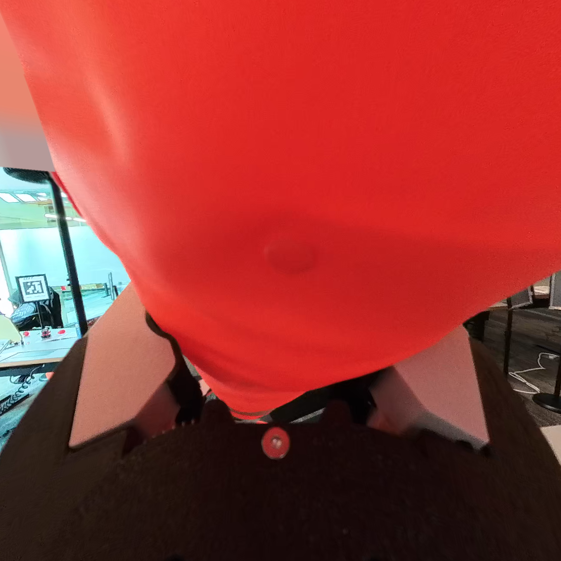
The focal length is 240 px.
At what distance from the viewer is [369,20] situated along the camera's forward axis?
0.095ft

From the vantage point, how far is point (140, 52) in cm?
3.4

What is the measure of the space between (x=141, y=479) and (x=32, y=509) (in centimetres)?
2.1

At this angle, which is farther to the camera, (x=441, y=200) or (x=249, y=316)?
(x=249, y=316)

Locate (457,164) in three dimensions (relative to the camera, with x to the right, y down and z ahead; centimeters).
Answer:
(2.7, -1.8, 3.6)

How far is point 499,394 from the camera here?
6.2 cm

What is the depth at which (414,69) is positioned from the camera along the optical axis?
0.102 feet

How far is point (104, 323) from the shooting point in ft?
0.277

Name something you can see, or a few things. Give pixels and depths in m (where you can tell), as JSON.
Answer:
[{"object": "square marker", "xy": [32, 287], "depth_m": 2.622}, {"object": "black pole", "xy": [69, 258], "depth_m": 1.549}, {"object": "cable", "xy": [525, 382]}]

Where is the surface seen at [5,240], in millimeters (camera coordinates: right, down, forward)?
(-4207, -614, 3599)

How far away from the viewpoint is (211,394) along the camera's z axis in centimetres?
33.3

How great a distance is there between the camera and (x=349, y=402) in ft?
0.289

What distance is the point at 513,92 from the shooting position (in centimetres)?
3.1

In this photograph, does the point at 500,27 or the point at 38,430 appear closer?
the point at 500,27

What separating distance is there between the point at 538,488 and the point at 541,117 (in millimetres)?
66

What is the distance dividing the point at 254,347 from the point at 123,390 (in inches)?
1.46

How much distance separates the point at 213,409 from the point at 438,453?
5.2 cm
